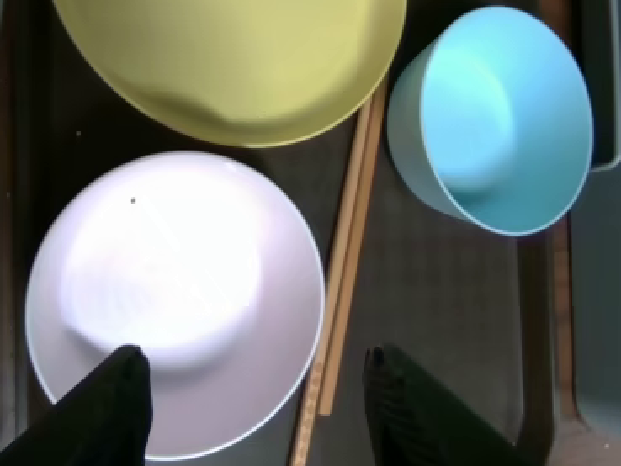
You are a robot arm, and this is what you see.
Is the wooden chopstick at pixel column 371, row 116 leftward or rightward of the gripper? right
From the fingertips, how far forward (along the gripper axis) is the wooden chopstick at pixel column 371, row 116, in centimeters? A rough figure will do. around 22 centimeters
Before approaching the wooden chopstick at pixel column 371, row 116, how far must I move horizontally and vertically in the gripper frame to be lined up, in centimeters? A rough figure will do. right 6 centimeters and down 3 centimeters
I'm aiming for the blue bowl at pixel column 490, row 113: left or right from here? right
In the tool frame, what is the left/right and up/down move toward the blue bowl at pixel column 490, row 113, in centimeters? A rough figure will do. right 14 centimeters and down 4 centimeters
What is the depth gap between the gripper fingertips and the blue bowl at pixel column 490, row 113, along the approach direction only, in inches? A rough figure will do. around 10 inches
